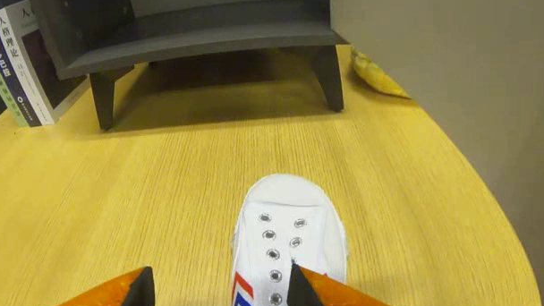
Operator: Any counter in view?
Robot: yes
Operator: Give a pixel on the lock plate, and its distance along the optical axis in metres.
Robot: lock plate not visible
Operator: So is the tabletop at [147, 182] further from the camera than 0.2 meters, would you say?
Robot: yes
